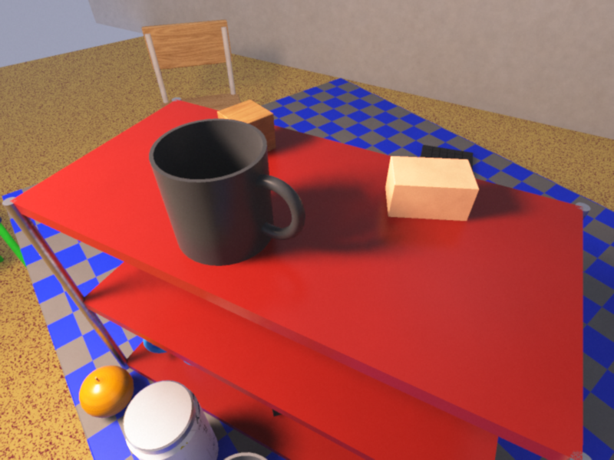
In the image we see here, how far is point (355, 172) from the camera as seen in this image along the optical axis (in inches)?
15.83

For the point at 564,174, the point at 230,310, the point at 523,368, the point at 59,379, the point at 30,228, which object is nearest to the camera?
the point at 523,368

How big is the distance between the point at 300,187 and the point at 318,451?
1.178 ft

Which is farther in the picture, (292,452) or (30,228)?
(292,452)

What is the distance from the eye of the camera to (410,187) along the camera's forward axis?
32.8cm

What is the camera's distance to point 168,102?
2175 millimetres

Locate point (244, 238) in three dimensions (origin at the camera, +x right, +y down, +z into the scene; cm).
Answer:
(-4.9, 0.6, 29.9)

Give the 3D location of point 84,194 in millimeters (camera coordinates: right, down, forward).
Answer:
(-218, -35, 378)

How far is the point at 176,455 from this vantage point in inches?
15.99

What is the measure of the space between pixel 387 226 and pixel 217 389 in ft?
1.27

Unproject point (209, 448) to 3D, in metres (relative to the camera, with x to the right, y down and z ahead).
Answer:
(-0.120, 0.269, 0.475)

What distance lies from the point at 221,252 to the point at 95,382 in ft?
1.21

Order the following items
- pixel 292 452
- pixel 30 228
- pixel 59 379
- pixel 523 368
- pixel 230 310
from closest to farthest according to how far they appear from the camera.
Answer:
1. pixel 523 368
2. pixel 230 310
3. pixel 30 228
4. pixel 292 452
5. pixel 59 379

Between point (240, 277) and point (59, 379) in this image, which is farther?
point (59, 379)

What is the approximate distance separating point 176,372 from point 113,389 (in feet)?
0.29

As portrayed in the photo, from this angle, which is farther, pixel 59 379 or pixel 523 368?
pixel 59 379

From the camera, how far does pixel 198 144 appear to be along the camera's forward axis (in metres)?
0.32

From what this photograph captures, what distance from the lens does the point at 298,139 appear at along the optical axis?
45.0cm

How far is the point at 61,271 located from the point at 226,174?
0.25 meters

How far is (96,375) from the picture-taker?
0.54 meters

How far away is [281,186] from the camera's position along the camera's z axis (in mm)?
269

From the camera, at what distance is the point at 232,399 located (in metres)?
0.56

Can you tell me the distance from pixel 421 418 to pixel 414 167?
0.811 feet
